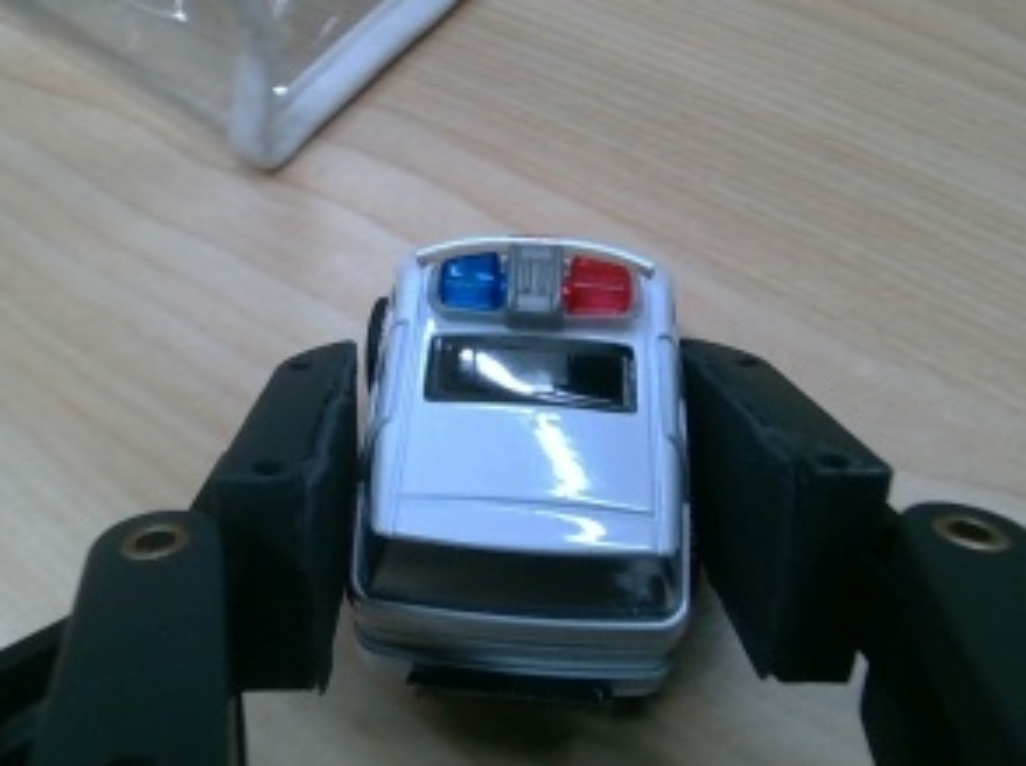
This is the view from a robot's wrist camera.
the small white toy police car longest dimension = 4.9 centimetres
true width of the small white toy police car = 3.2 centimetres
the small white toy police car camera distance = 7.4 centimetres
